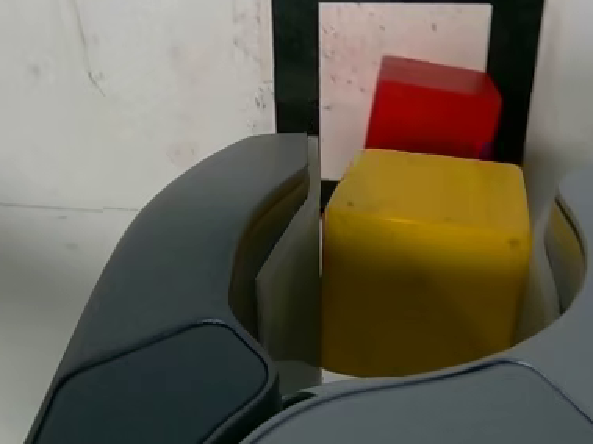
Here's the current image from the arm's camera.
(1) Is the spot at pixel (410,36) more distant from the camera than 30 centimeters? Return a boolean.
Solution: False
(2) I'd like the distance from the camera to the spot at pixel (8,246). (Unit: cm) Reply in plain English.
Solution: Around 29.5 centimeters.
(3) What's the depth to the spot at pixel (133,36) in cm? Reply in plain English.
Solution: About 23.9 centimeters from the camera.
